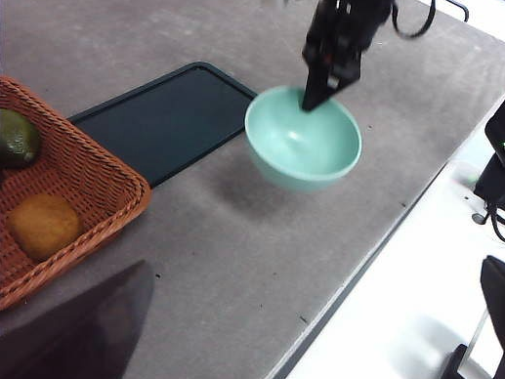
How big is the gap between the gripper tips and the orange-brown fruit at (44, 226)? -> 395 mm
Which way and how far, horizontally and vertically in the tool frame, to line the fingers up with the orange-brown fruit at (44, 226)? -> left 259 mm / down 131 mm
